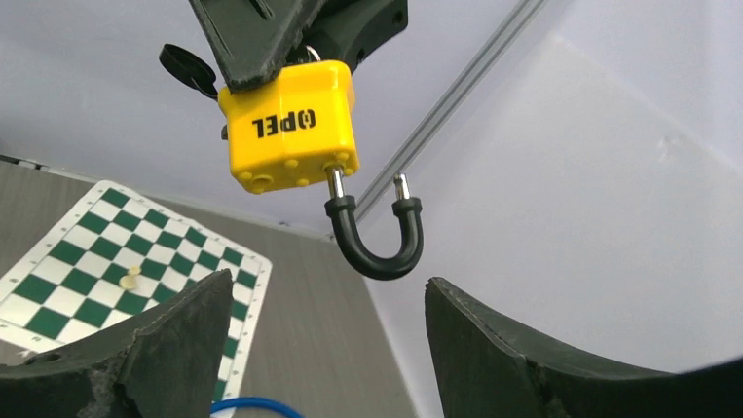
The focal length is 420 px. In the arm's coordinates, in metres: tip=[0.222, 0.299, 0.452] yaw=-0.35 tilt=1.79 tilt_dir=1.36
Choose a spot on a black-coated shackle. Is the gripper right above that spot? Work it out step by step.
Black-coated shackle: at (380, 268)
Where the gripper would land: (323, 282)
Offset right in the picture ≈ 0.011 m
Offset up in the picture ≈ -0.002 m
Picture right, in the arm's axes = (cos(yaw), sin(yaw)) = (cos(-0.35), sin(-0.35)) = (0.939, -0.343)
Picture up, in the arm's axes = (-sin(yaw), cos(yaw)) = (0.343, 0.939)
Move = offset right * picture right + offset up * picture up = 0.011 * (0.939, -0.343) + (-0.002) * (0.343, 0.939) = (0.010, -0.006) m
Target = tip + move = (0.222, 0.299) + (0.010, -0.006) = (0.232, 0.293) m
Length of the move = sqrt(0.010^2 + (-0.006)^2) = 0.012 m
Lined up (within 0.02 m)? 0.012 < 0.02, so yes
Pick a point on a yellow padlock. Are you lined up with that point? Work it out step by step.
Yellow padlock: at (291, 140)
Where the gripper would land: (323, 282)
Offset right in the picture ≈ -0.033 m
Offset up in the picture ≈ 0.021 m
Picture right, in the arm's axes = (cos(yaw), sin(yaw)) = (cos(-0.35), sin(-0.35)) = (0.939, -0.343)
Picture up, in the arm's axes = (-sin(yaw), cos(yaw)) = (0.343, 0.939)
Move = offset right * picture right + offset up * picture up = -0.033 * (0.939, -0.343) + 0.021 * (0.343, 0.939) = (-0.024, 0.031) m
Target = tip + move = (0.222, 0.299) + (-0.024, 0.031) = (0.198, 0.330) m
Length of the move = sqrt((-0.024)^2 + 0.031^2) = 0.039 m
Lined up (within 0.02 m)? 0.039 >= 0.02, so no
